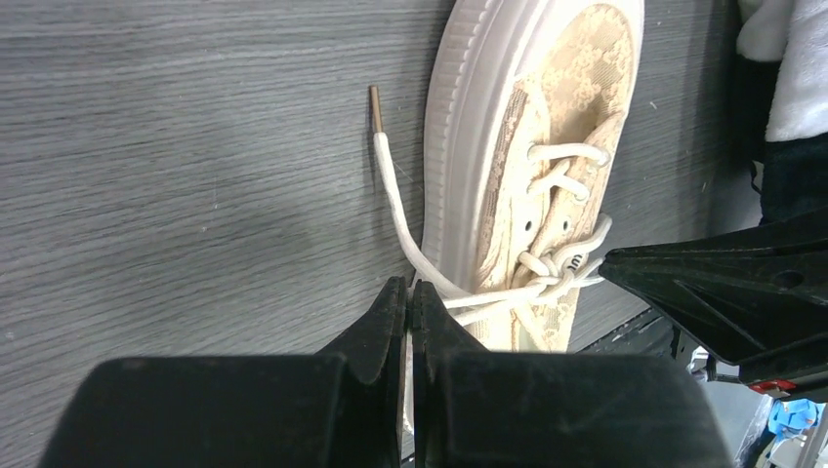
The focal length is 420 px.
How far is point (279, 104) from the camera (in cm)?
15.5
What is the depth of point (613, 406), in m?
0.03
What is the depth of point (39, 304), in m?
0.13
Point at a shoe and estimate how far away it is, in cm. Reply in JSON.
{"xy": [536, 67], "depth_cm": 15.4}
